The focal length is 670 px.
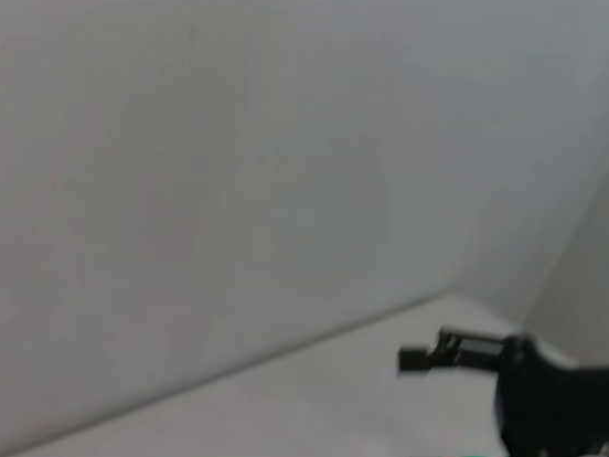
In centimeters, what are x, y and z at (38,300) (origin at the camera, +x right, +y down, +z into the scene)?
(-15.7, 4.3, 39.5)

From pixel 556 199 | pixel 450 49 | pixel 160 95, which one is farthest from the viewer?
pixel 556 199

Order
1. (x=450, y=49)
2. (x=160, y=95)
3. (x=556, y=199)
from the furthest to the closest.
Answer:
(x=556, y=199)
(x=450, y=49)
(x=160, y=95)

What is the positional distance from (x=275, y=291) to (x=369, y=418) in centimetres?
13.2

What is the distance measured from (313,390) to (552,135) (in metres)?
0.375

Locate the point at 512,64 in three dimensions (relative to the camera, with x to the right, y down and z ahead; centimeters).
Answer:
(17.9, -14.2, 58.9)

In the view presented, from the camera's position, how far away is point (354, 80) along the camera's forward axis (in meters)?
0.474

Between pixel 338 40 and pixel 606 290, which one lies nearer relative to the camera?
pixel 338 40

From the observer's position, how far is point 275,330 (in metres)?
0.581

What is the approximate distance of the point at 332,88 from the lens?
46.4cm

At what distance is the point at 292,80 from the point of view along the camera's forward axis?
1.430 feet

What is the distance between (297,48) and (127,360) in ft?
0.802

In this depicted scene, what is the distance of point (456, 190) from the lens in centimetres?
65.7

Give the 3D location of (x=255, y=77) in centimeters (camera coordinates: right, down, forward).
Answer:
(-3.0, -9.3, 41.5)

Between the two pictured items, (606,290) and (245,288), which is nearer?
(245,288)

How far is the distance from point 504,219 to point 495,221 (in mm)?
19

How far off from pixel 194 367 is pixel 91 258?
0.161 metres

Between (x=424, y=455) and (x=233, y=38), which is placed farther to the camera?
(x=424, y=455)

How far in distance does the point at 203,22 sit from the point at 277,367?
1.048 ft

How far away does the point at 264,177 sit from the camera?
46.8cm

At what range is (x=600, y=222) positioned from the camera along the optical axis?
35.96 inches

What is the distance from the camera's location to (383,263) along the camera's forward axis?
644 mm

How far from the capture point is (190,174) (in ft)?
1.390
